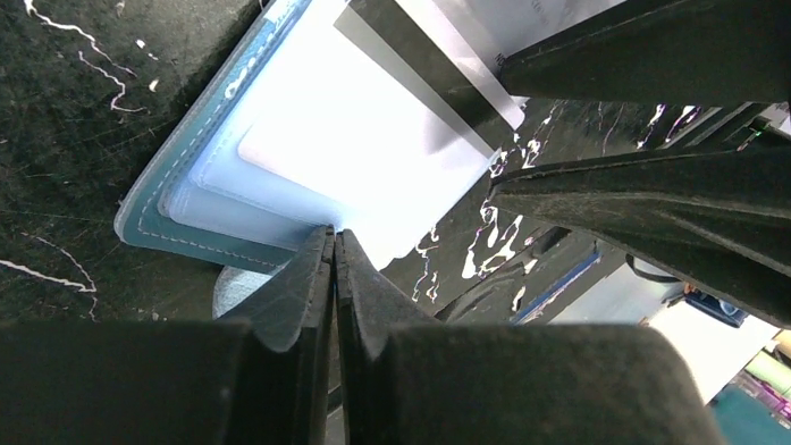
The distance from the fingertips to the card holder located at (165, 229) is 5.3 centimetres.
